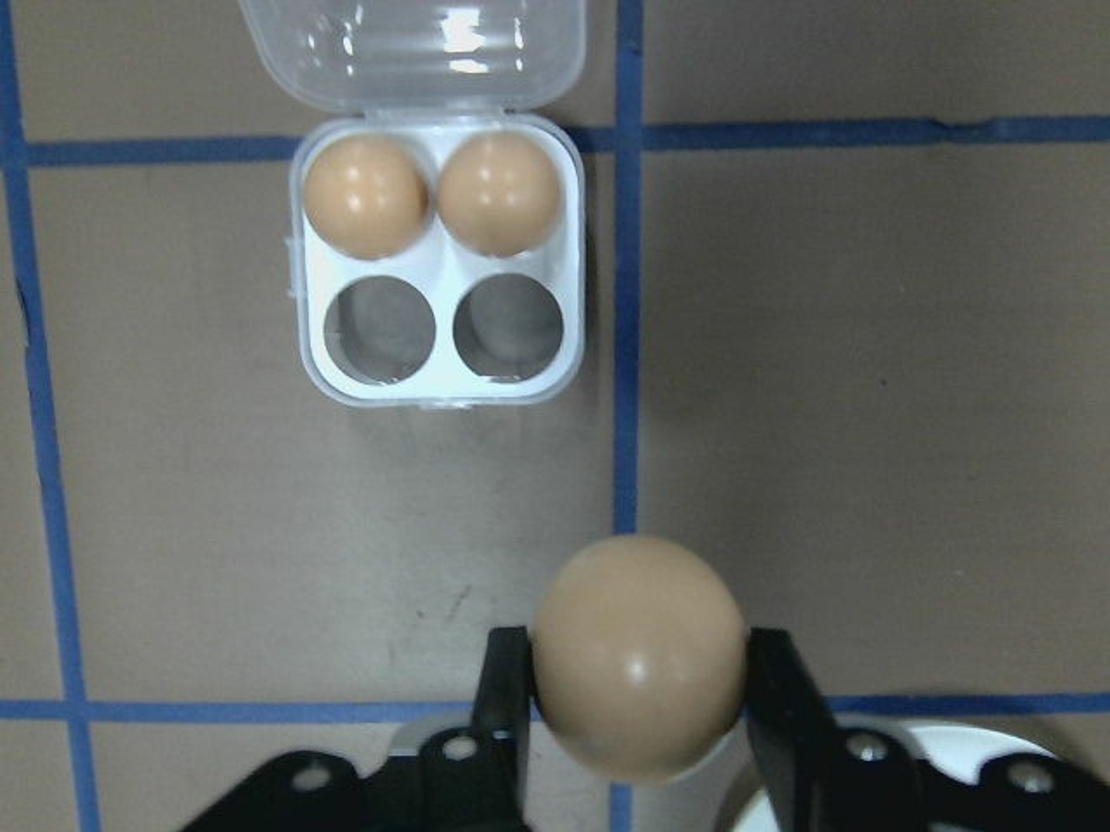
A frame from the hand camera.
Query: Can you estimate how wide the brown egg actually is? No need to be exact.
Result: around 38 millimetres
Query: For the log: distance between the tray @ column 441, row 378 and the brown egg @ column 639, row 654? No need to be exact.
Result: around 177 millimetres
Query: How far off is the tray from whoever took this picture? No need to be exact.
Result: around 293 millimetres
